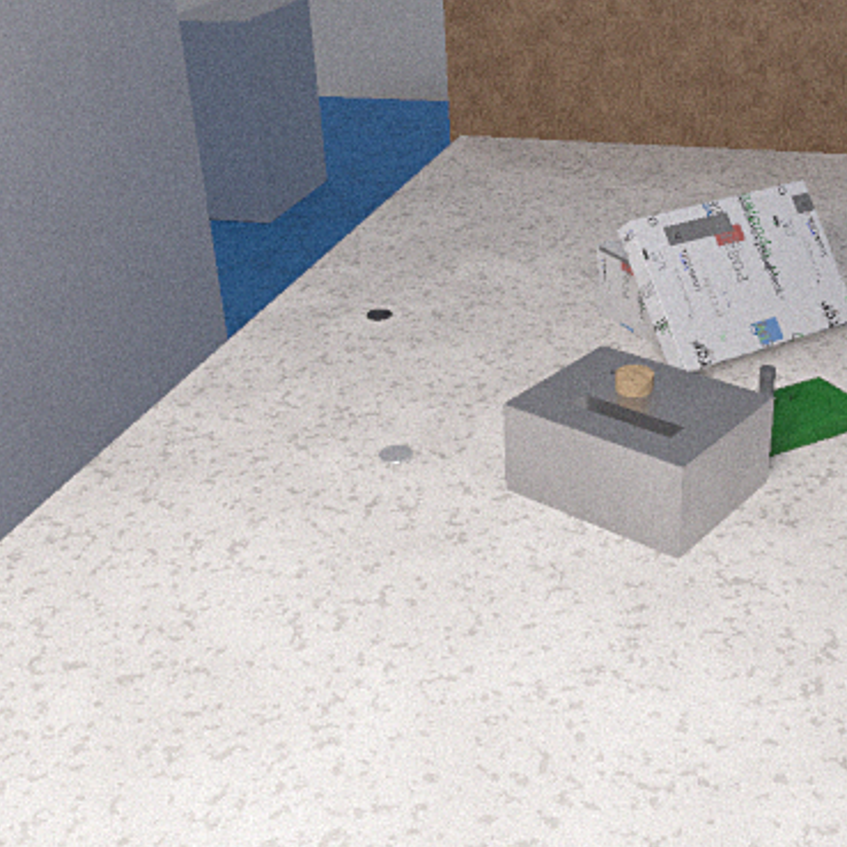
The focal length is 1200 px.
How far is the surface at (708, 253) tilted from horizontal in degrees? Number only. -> 52
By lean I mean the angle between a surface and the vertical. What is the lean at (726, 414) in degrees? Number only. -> 89
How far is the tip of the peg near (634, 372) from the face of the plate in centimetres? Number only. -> 1
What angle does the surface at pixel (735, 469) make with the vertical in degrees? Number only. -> 0
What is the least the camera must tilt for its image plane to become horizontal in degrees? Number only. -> 62
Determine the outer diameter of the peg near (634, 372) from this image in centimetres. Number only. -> 2
